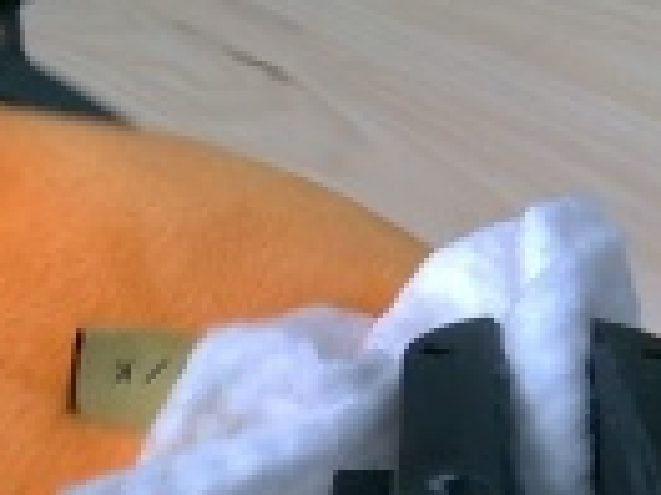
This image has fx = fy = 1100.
Operator: How much is the distance from point (618, 295) to point (249, 108) (inches)? Roughly is fine.
Robot: ~12 inches
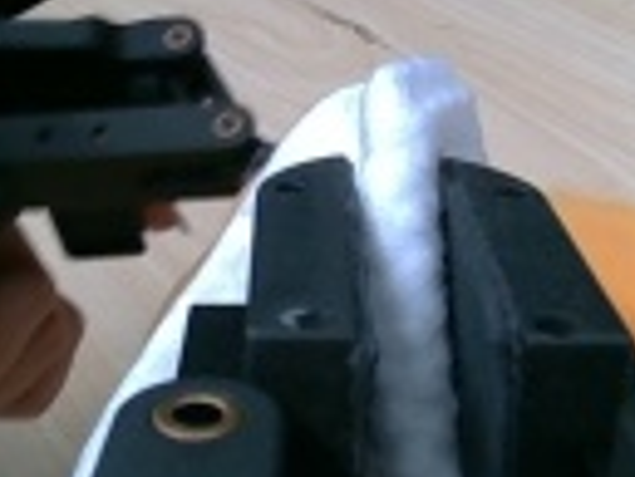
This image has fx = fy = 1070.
Operator: How much is the distance from point (351, 272) to the white wet wipe seen at (411, 189) (inches)? Roughly is fine.
Robot: ~1 inch
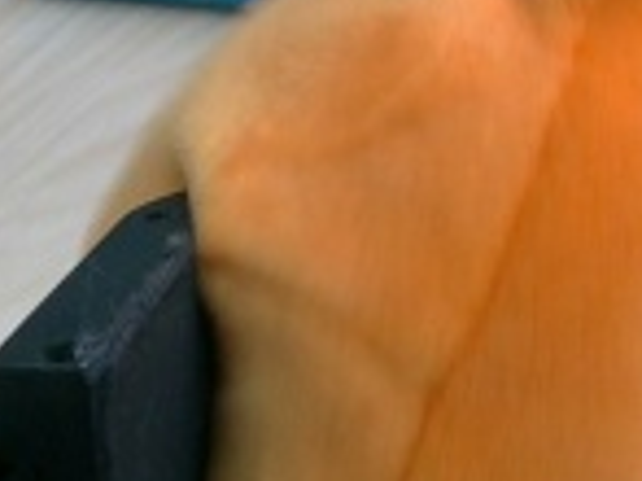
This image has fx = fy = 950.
Operator: How much is the distance from point (54, 400) to point (596, 137) (inches)? Roughly is fine.
Robot: ~2 inches
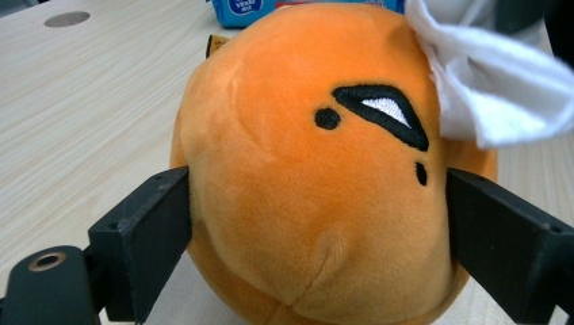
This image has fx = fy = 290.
Operator: How much is the distance from point (130, 148) to the wipe seen at (486, 87) (inches)? Roughly is fine.
Robot: ~8 inches
